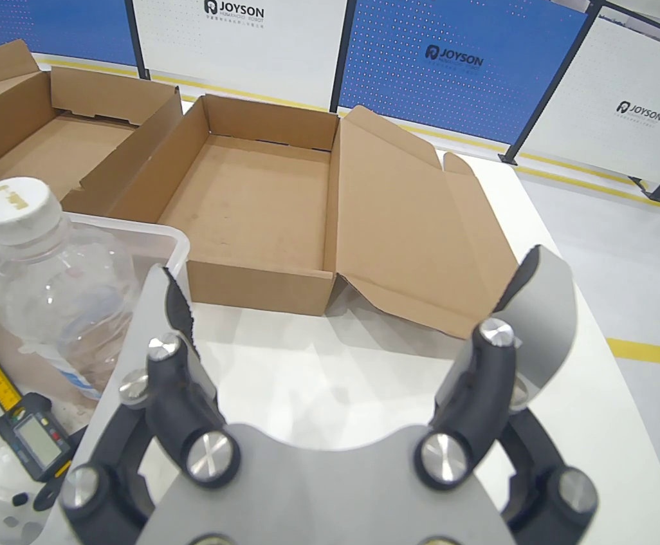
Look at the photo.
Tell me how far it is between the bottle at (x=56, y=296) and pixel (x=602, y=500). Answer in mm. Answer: ~420 mm.
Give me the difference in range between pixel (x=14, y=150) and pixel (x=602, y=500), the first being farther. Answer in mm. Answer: ~144 mm.
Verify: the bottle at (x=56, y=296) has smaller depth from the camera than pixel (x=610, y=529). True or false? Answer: True.
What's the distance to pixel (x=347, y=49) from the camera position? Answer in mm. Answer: ~1965 mm.
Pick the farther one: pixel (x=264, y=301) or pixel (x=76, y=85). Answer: Pixel (x=76, y=85).
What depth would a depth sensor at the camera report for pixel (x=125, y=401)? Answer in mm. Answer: ~75 mm.
